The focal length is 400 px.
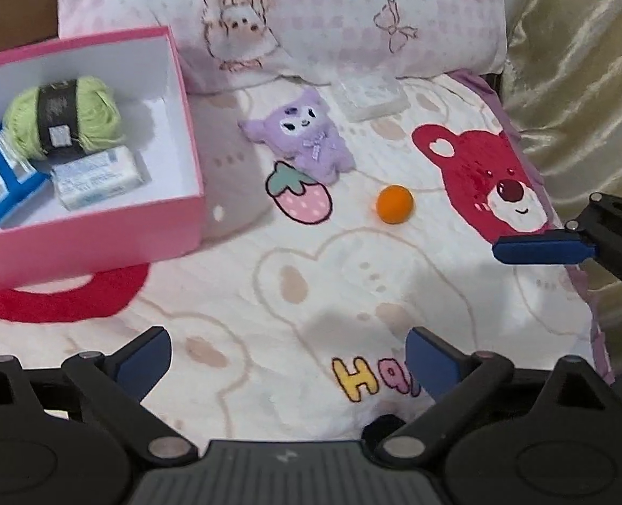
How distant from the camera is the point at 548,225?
1.636 ft

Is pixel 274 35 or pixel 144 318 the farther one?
pixel 274 35

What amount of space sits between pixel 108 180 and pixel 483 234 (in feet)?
1.392

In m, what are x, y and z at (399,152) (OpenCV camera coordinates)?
(0.112, -0.123, 0.483)

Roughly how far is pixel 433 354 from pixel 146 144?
1.233 feet

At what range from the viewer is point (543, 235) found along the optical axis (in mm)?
192

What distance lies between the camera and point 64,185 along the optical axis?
326 millimetres

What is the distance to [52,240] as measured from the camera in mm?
249

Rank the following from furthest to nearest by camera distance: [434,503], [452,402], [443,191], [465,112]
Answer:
[465,112] → [443,191] → [452,402] → [434,503]

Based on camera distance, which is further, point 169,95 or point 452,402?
point 169,95

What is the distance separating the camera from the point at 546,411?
2.57 inches

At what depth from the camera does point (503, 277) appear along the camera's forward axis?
1.455 ft

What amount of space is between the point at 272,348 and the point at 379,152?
0.271 meters

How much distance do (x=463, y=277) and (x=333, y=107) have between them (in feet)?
0.855

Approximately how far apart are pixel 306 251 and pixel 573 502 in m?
0.358

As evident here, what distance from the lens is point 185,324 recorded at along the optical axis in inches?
13.07

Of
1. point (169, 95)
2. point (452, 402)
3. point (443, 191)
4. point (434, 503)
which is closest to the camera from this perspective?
point (434, 503)

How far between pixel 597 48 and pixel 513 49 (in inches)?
9.07

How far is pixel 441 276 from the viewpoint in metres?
0.421

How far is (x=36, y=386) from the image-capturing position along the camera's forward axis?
7.5 cm

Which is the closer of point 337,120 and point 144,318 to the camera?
point 144,318

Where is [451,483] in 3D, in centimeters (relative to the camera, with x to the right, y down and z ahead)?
(2.2, 3.6, 5.2)

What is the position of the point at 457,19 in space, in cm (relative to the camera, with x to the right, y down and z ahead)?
(21.6, -33.0, 47.7)
